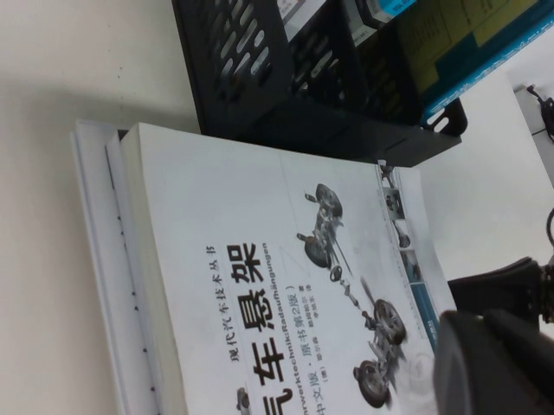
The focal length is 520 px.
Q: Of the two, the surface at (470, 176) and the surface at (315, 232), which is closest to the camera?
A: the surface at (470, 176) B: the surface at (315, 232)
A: B
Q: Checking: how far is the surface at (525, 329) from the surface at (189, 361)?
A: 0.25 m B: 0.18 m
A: B
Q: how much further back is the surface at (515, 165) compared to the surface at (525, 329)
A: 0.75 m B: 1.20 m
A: A
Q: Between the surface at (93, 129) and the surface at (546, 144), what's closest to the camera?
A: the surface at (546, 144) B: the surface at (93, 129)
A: B
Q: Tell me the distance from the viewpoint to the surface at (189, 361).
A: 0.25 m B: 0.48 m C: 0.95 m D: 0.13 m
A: A
